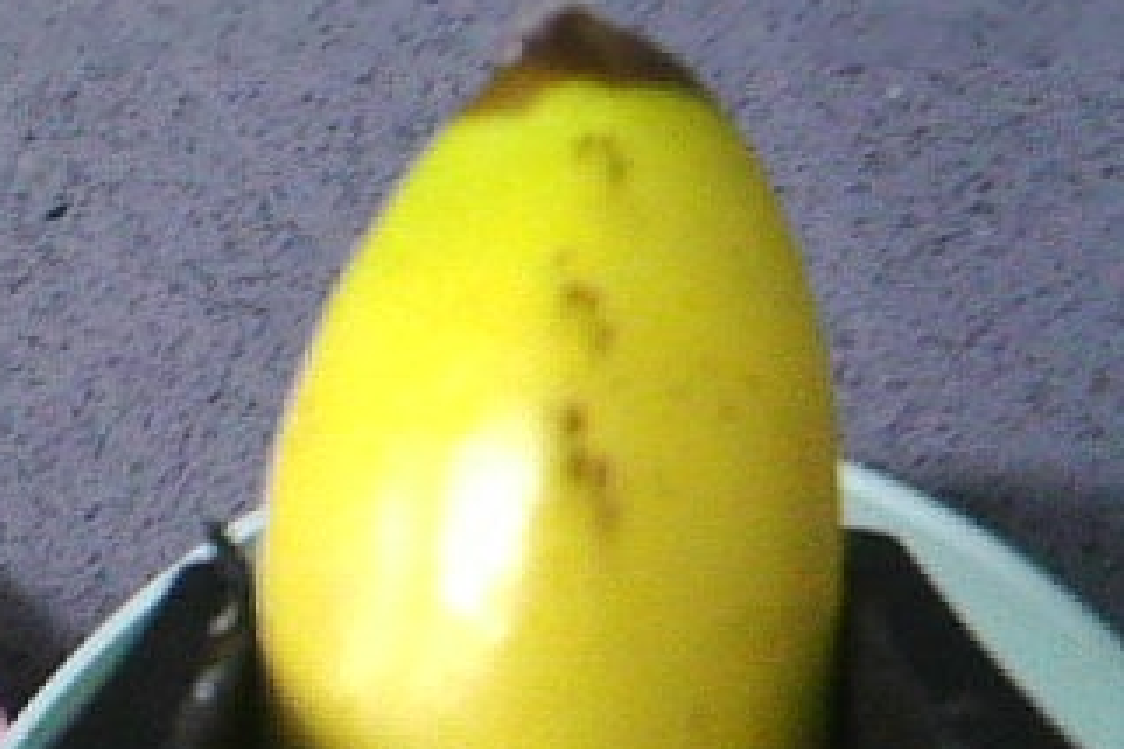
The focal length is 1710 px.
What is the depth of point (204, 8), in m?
0.467
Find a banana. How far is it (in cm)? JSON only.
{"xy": [547, 579], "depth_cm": 8.9}
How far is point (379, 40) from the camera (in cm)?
43.8
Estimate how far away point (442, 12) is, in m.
0.435
